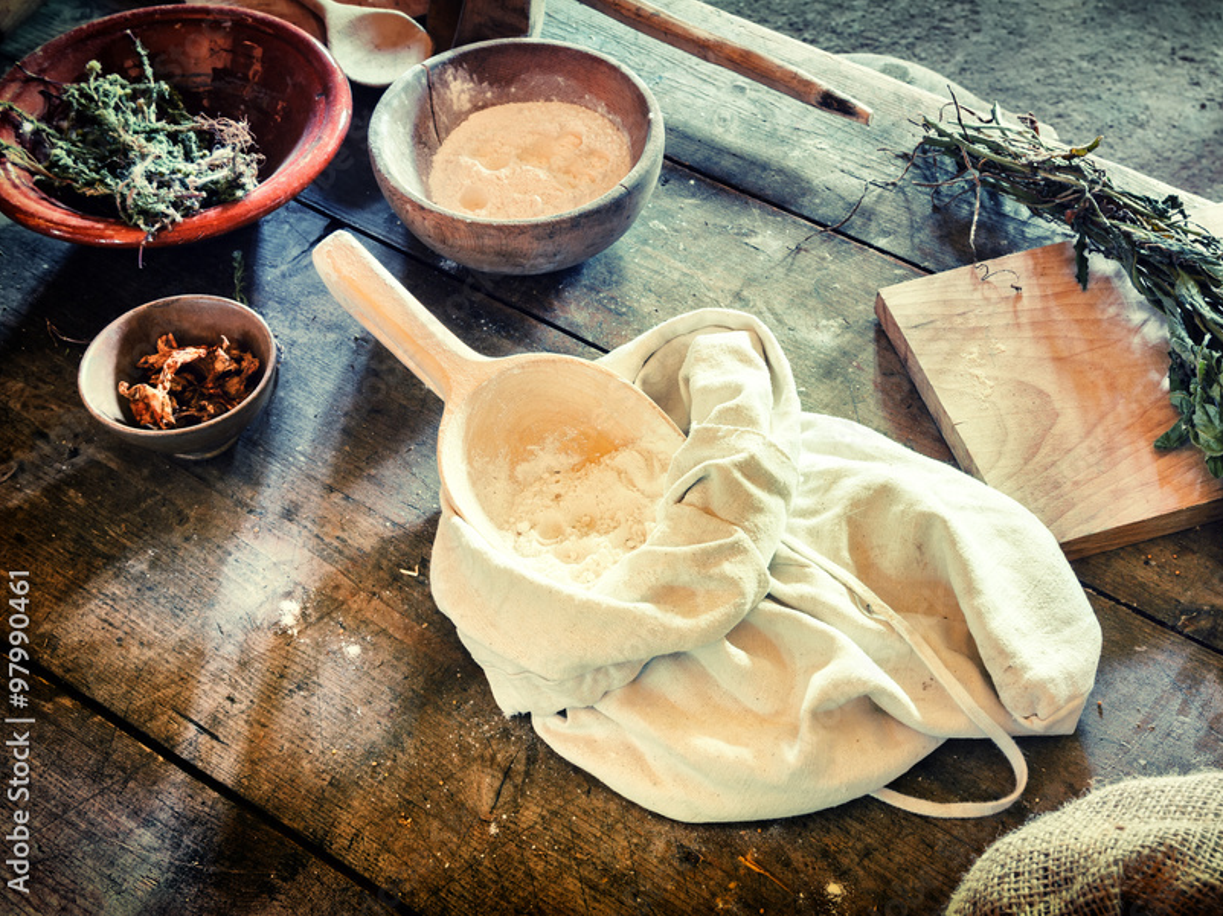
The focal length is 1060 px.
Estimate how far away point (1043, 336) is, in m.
0.616
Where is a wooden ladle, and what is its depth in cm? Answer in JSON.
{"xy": [496, 395], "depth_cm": 53.7}
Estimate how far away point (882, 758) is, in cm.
48.1
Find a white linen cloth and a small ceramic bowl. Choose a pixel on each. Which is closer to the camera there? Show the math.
White linen cloth: pixel (778, 607), depth ≈ 49.5 cm
Small ceramic bowl: pixel (493, 86), depth ≈ 67.1 cm
Comparison: 49.5 < 67.1
Closer: white linen cloth
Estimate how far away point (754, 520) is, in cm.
49.3
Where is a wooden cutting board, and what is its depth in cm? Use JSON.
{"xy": [1109, 368], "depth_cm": 60.2}
